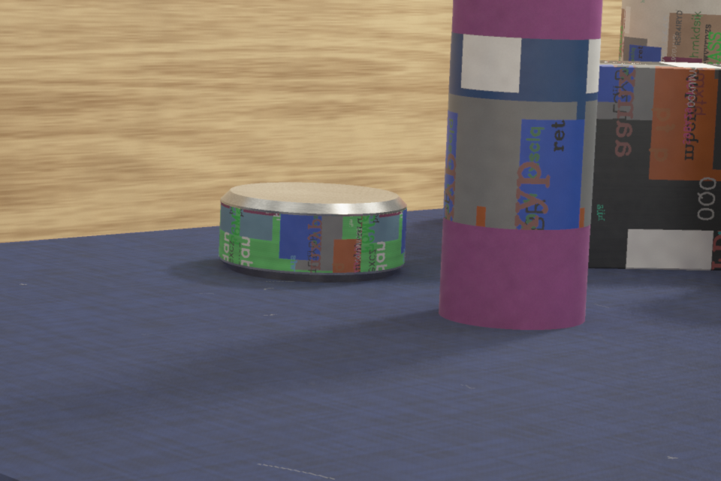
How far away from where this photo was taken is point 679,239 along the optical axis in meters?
1.017

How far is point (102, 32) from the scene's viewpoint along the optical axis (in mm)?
1438

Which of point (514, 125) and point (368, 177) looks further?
point (368, 177)

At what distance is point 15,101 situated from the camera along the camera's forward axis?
139.9 centimetres

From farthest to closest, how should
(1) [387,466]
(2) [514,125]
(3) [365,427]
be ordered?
(2) [514,125] → (3) [365,427] → (1) [387,466]

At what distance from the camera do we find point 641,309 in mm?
906

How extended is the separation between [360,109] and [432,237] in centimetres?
52.0

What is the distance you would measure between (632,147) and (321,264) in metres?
0.170

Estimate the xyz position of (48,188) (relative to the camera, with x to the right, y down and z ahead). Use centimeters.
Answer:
(-20.8, -3.5, 142.5)

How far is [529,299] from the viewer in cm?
84.6

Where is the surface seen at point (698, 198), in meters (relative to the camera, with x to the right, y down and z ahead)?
(0.161, -0.020, 1.015)

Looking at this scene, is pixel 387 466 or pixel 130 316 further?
pixel 130 316

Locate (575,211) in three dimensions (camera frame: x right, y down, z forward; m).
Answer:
(0.086, -0.012, 0.850)

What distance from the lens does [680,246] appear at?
101.7 cm

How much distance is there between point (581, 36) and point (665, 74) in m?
0.175

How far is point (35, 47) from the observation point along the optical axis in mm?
1404

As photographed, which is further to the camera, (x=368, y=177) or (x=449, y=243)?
(x=368, y=177)

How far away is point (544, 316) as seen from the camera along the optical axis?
2.783 feet

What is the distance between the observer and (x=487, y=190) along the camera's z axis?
2.764 feet

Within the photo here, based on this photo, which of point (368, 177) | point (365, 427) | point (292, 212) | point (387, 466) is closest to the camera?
point (387, 466)

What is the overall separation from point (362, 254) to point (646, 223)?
6.02 inches

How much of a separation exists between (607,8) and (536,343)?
99.1 cm

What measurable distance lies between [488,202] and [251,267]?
0.145m
